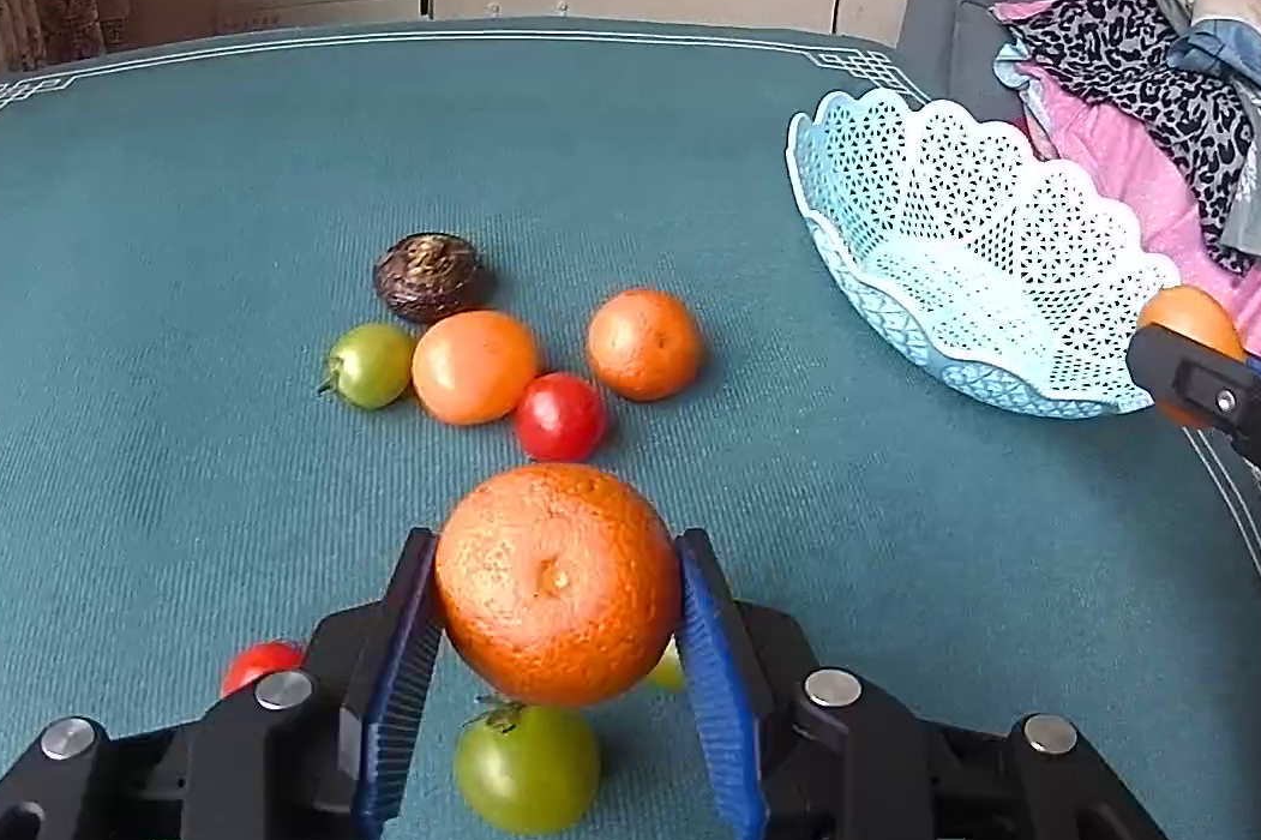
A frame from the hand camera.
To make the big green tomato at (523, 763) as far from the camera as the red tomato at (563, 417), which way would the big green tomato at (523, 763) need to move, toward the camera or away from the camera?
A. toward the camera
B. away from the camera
B
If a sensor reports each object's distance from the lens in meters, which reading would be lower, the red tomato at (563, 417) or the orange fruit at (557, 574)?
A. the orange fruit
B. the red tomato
A
